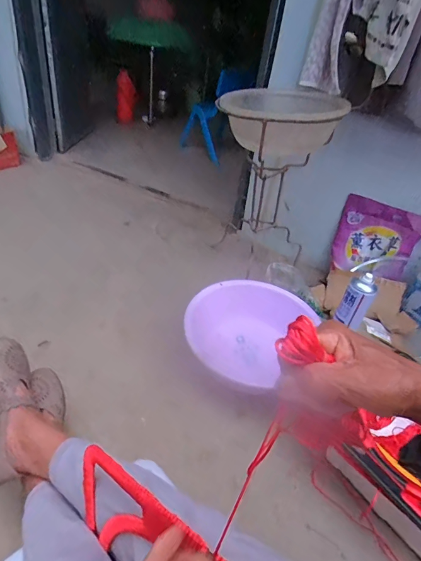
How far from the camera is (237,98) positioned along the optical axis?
45.69 inches

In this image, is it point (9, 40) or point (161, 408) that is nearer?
point (161, 408)

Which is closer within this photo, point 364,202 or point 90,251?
point 364,202

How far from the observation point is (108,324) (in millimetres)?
1148

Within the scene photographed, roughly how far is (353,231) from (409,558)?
952mm

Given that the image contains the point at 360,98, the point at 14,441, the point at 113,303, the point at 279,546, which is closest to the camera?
the point at 14,441

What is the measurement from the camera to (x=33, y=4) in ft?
5.886

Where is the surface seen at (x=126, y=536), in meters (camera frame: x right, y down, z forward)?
(-0.097, 0.294, 0.404)

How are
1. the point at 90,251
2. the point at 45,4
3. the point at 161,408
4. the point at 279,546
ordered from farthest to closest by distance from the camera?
the point at 45,4, the point at 90,251, the point at 161,408, the point at 279,546

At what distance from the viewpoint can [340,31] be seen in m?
0.984

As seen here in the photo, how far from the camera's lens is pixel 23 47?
1.871 m

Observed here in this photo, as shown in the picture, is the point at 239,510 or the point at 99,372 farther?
the point at 99,372

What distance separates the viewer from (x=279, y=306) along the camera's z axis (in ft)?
3.505

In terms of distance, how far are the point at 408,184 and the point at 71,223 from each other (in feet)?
4.126

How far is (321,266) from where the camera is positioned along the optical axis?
141.8 centimetres

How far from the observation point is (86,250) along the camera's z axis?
1.401 metres

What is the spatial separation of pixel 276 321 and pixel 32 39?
200.1cm

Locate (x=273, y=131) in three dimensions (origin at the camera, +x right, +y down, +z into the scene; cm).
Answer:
(19.1, -44.9, 105.7)

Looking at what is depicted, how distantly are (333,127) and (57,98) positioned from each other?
1812mm

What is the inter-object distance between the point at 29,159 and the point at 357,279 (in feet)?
6.830

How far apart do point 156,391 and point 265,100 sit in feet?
3.189

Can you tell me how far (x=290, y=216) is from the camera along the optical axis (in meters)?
1.313

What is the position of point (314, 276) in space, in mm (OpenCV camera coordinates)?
(427, -17, 1444)
